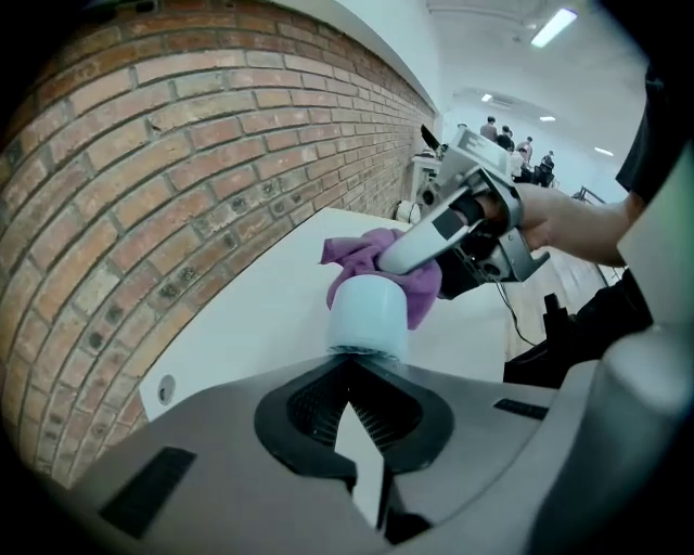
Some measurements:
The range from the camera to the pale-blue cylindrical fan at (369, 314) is 4.2 inches.
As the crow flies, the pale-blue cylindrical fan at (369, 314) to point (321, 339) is 8.5 inches.
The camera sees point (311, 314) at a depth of 12.8 inches.
